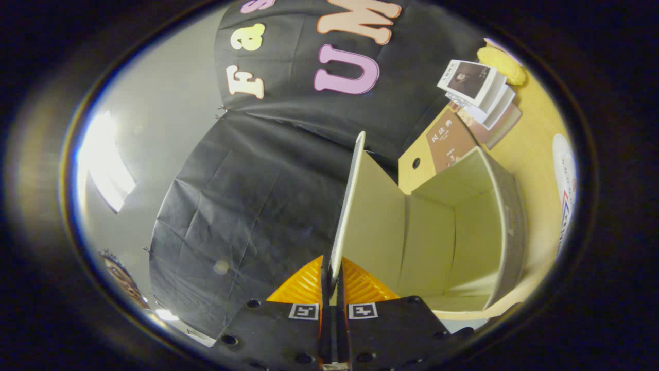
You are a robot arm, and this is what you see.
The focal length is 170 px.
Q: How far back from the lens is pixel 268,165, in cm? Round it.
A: approximately 92 cm
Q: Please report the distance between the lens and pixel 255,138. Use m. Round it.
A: approximately 0.97 m
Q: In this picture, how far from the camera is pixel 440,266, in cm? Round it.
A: approximately 26 cm
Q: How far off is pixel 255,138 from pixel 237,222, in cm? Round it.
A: approximately 62 cm
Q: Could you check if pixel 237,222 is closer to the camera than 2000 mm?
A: yes
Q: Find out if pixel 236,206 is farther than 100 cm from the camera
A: no
